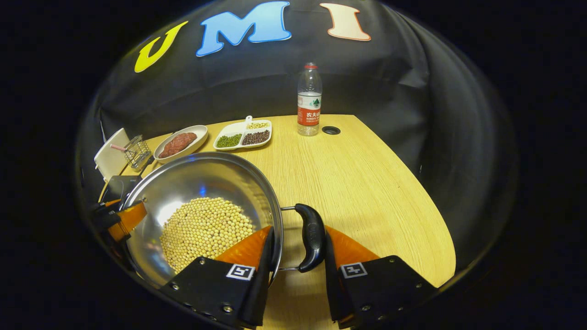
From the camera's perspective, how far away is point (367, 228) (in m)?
0.178

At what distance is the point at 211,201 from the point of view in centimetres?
21.0

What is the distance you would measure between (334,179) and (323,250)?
0.583ft

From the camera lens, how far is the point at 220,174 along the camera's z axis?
210 mm

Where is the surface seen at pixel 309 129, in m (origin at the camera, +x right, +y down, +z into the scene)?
(0.039, -0.118, 0.375)

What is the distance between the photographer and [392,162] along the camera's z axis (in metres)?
0.291

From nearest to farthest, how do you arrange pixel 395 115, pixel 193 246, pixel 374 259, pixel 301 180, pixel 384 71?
pixel 374 259, pixel 193 246, pixel 301 180, pixel 384 71, pixel 395 115

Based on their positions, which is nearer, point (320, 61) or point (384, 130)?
point (320, 61)

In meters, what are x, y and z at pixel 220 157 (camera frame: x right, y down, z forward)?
(-0.111, -0.019, 0.202)

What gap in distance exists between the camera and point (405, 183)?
237mm

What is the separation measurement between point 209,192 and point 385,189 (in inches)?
12.34

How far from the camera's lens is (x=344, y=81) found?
0.411 metres

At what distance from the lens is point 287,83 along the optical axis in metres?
0.423

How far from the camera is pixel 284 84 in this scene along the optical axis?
1.393ft

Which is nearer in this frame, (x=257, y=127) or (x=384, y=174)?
(x=384, y=174)

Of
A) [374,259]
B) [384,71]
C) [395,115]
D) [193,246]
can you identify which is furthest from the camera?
[395,115]

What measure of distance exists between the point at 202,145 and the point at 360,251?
1.524ft

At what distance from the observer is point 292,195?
9.30 inches

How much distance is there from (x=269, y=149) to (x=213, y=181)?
6.56 inches

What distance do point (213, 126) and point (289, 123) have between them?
29.8 centimetres

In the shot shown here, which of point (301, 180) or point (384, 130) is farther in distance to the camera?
point (384, 130)

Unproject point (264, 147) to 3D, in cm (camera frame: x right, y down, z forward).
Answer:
(-7.2, -5.8, 35.1)

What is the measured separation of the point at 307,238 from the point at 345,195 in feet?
0.466
